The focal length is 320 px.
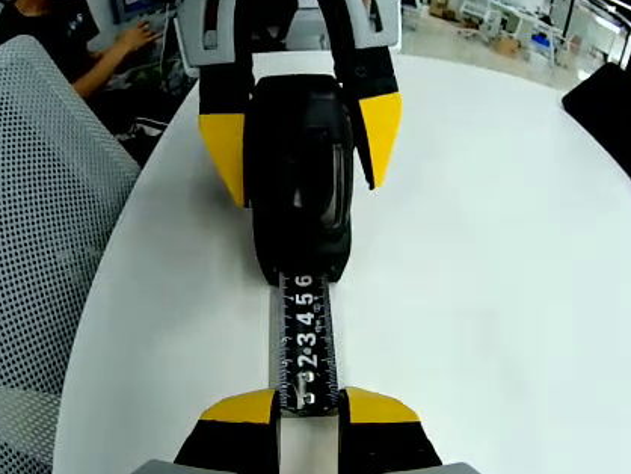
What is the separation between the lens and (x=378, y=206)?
0.207 m

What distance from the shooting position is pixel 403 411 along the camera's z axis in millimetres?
83

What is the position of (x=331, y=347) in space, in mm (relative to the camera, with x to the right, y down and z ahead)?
(7, 47, 129)

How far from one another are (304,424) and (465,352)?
85 millimetres

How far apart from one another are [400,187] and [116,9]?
2.894 meters

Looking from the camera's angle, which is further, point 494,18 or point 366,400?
point 494,18

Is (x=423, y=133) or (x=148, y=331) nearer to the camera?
(x=148, y=331)

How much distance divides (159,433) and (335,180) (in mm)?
137

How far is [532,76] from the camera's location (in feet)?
8.158

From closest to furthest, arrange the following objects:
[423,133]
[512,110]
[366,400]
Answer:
[366,400] → [423,133] → [512,110]

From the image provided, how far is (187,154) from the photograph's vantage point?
0.795ft

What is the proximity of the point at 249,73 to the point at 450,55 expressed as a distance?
3.160 m

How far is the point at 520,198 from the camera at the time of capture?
212mm

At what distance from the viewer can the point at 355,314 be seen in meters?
0.157

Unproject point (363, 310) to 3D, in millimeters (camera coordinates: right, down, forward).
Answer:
(24, 37, 158)

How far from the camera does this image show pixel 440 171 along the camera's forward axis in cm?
23.1

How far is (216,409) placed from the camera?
83 mm

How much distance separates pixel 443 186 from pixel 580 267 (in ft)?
0.402

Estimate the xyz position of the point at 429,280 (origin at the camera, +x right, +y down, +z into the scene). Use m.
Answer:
(0.063, 0.024, 0.169)

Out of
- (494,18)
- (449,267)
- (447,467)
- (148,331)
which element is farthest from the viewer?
(494,18)

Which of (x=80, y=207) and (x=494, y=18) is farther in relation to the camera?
(x=494, y=18)

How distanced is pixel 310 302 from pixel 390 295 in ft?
0.152

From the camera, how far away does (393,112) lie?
0.137 m
